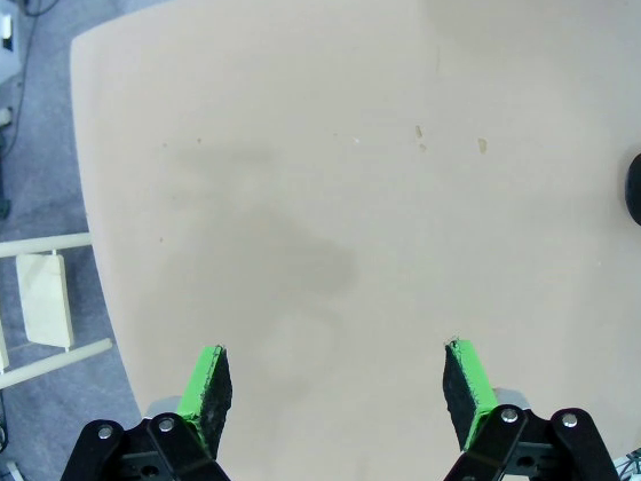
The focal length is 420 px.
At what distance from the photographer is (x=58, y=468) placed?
134.3cm

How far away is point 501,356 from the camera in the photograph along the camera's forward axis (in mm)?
363

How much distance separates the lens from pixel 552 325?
35.8 cm

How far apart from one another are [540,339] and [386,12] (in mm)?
340

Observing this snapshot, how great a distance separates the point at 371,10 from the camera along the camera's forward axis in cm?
32.7

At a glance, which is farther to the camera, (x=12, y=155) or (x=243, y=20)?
(x=12, y=155)

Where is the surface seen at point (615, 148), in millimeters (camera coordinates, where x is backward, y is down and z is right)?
(-333, -92, 293)

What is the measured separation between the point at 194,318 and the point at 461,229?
25.4cm

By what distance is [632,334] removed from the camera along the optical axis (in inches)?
14.06

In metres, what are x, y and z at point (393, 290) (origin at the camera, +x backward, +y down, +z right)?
(-0.358, 0.043, 0.064)

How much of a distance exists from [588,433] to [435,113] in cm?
30.4

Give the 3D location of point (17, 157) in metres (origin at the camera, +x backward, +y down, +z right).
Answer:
(-1.195, -0.300, -1.089)

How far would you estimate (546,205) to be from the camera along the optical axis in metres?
0.343

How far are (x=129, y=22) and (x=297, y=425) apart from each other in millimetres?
425

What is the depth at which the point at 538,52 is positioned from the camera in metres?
0.325

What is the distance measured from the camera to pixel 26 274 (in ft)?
3.576

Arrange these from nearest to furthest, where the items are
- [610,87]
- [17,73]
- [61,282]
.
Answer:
[610,87] → [61,282] → [17,73]

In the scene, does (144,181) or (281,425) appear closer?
(144,181)

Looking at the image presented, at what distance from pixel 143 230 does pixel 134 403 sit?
118.0 cm

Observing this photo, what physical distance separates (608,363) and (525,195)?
0.713 ft

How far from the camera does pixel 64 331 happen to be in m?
1.107

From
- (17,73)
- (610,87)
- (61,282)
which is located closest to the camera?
(610,87)

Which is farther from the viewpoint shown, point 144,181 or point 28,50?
point 28,50
